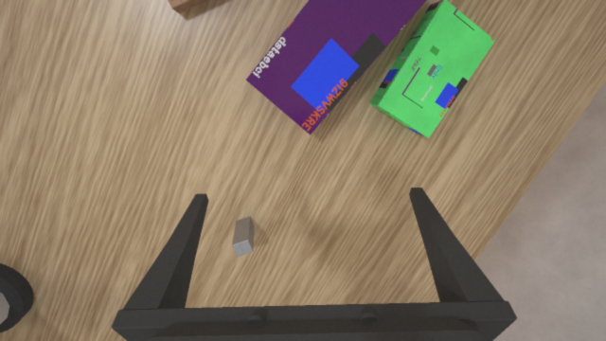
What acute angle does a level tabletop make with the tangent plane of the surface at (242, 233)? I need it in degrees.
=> 90 degrees
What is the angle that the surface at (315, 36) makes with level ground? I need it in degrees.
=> 0 degrees
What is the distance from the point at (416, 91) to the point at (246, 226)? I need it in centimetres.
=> 23.9 cm
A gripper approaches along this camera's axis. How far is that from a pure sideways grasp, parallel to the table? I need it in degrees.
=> 71 degrees
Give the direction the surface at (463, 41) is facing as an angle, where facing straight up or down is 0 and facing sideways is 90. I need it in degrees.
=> 0 degrees
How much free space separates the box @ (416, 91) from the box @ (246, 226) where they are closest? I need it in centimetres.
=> 19.5 cm
